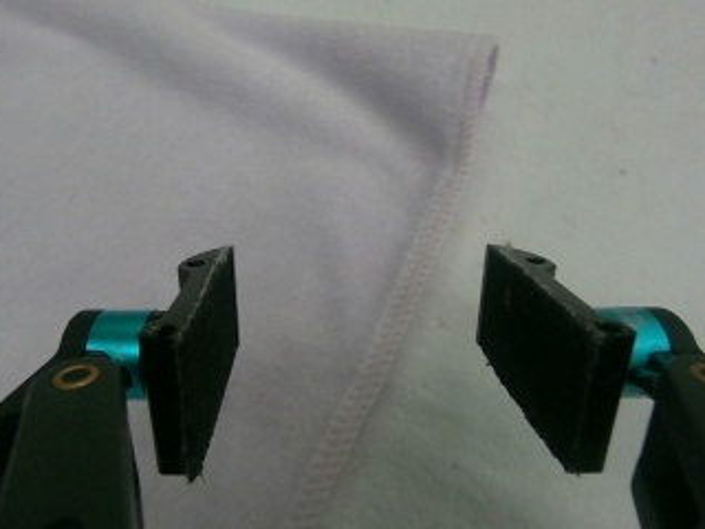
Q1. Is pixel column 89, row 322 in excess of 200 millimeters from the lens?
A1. no

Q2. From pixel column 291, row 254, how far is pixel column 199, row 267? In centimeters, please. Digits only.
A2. 5.6

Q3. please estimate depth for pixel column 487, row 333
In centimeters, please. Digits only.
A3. 9.6

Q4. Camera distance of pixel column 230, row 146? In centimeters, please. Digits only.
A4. 16.2

